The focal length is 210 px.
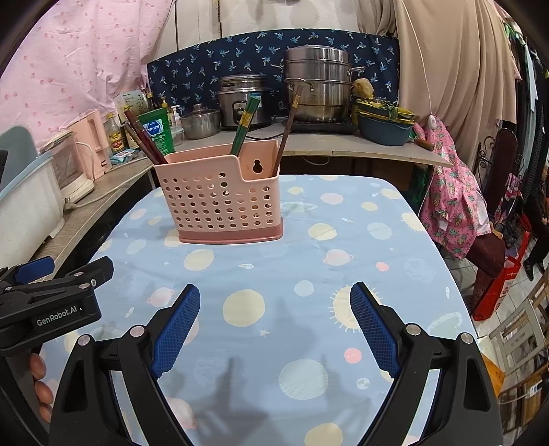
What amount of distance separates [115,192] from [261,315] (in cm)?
47.4

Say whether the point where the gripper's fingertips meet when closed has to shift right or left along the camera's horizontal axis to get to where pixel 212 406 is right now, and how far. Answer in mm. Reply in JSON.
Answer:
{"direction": "left", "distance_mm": 65}

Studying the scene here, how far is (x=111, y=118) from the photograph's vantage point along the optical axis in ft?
2.263

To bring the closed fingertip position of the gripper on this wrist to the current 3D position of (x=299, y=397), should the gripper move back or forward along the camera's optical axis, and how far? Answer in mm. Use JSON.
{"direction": "forward", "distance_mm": 29}

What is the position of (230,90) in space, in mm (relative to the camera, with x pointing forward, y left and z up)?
(745, 191, 592)

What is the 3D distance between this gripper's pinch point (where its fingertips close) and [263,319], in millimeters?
124

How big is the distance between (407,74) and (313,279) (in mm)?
1128

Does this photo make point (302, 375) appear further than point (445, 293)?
No

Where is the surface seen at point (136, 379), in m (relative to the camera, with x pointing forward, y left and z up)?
(0.044, 0.045, -0.048)

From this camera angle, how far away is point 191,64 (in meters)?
0.842

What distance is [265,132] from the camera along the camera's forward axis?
2.648ft

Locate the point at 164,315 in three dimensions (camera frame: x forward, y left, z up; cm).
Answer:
(8.1, 5.0, -3.8)

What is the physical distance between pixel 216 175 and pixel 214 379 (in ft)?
0.816

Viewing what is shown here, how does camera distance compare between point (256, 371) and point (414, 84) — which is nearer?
point (256, 371)

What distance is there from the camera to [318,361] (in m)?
0.187

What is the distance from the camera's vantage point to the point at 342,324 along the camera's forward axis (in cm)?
21.8

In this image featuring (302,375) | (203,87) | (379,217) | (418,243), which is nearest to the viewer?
(302,375)

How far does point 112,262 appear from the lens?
0.439 ft

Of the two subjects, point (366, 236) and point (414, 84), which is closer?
point (366, 236)

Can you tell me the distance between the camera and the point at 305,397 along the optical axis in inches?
6.18

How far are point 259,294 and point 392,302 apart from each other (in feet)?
0.565

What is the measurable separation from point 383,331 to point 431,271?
26.8cm

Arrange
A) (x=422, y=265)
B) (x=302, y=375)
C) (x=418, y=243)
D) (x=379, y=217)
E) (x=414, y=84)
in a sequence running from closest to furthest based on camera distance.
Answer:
(x=302, y=375) → (x=422, y=265) → (x=418, y=243) → (x=379, y=217) → (x=414, y=84)

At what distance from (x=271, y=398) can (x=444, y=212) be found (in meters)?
0.904

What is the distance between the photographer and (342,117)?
0.752 metres

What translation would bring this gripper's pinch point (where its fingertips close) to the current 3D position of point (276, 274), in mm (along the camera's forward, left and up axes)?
(156, 1, -23)

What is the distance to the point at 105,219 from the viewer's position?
477mm
